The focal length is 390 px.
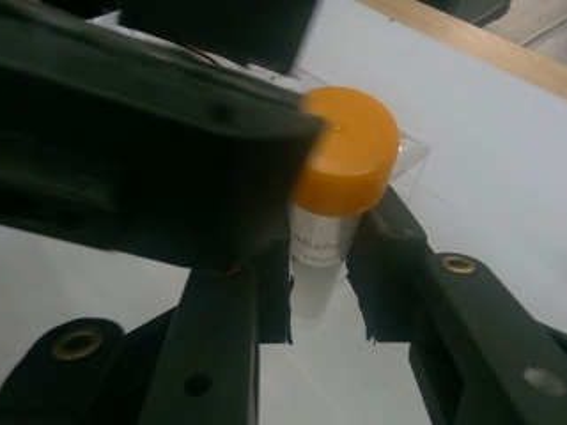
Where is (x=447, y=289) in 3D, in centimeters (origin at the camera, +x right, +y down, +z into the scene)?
(2.8, 1.3, 6.6)

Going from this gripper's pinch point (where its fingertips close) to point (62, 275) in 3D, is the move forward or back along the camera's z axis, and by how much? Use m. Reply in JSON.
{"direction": "forward", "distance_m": 0.106}

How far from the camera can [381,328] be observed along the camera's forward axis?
3.21 inches

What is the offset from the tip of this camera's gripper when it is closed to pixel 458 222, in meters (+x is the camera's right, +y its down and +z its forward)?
(0.101, 0.000, 0.132)

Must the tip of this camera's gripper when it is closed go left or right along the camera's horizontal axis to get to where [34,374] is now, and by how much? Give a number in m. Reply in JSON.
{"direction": "left", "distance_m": 0.045}

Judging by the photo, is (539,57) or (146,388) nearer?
(146,388)

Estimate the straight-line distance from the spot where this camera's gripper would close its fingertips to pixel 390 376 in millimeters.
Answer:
112

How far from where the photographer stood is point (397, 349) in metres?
0.194

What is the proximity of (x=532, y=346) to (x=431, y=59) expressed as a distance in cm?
36.8

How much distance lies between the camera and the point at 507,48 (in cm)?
41.7

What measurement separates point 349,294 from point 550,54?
6.668 ft

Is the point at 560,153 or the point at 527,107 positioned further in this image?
the point at 527,107

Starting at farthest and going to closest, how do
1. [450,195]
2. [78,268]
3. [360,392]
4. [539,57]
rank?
[539,57] > [450,195] > [78,268] > [360,392]

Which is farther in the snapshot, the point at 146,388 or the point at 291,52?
the point at 291,52

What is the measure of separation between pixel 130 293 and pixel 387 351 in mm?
140

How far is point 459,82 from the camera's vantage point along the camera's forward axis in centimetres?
34.1

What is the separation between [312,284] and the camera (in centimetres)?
10.0

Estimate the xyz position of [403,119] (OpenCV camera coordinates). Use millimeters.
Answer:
(96, -75, 308)

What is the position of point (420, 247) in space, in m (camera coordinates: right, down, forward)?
(0.027, 0.007, 0.076)

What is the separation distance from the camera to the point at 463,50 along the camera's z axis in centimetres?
41.1

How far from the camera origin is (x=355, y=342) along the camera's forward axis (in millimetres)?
197

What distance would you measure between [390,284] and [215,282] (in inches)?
1.37

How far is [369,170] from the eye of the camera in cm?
6.3

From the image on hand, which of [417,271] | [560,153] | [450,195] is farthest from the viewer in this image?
[560,153]

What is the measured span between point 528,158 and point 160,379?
311 mm

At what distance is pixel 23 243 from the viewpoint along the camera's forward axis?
23.1 cm

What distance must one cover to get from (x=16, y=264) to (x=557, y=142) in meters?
0.381
